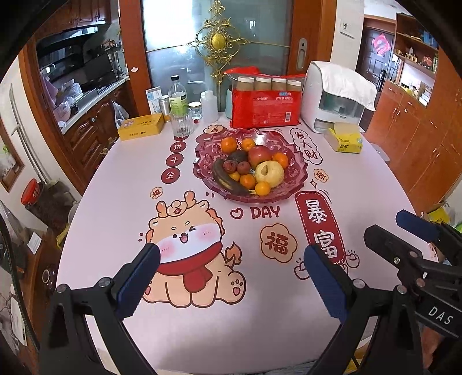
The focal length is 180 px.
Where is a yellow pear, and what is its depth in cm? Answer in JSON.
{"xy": [270, 174], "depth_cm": 39.6}
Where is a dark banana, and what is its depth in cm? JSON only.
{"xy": [227, 179], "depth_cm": 38.5}
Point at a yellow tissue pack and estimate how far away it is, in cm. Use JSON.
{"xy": [345, 140], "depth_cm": 53.0}
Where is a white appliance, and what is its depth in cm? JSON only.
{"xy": [336, 101], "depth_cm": 51.4}
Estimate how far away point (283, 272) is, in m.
0.313
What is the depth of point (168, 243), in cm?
35.0
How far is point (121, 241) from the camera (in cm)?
34.6
